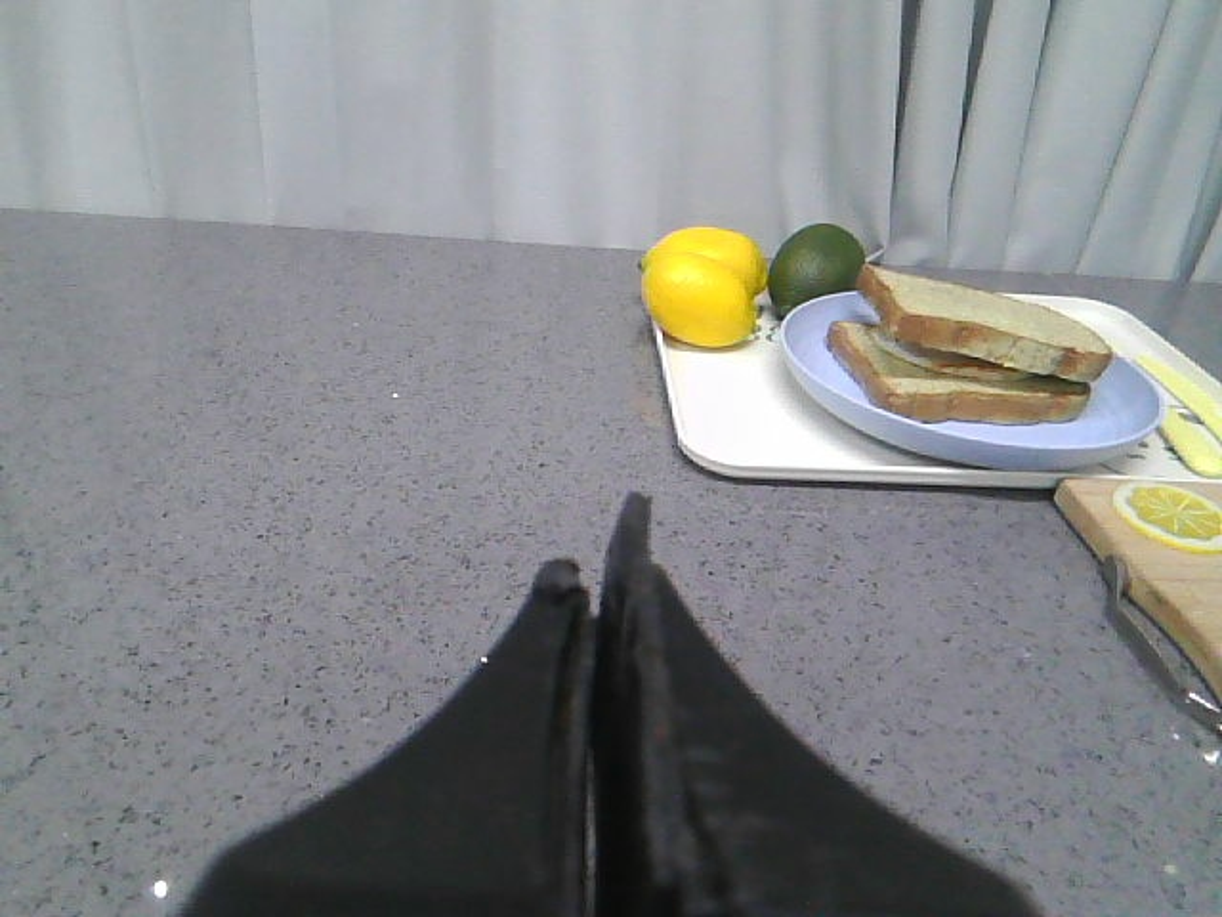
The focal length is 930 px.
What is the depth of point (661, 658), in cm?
8.9
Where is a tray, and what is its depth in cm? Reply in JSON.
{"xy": [736, 413], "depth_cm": 57.3}
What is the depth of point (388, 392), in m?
0.56
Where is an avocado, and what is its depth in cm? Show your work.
Location: (814, 264)
Endpoints: (767, 283), (861, 245)
Size in the image = √((861 − 767)² + (283 − 245)²) = 101 px
True size ≈ 7.2 cm
Distance = focal length × true size / size in the image = 930 × 7.2 / 101 = 66.3 cm
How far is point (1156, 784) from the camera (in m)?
0.35
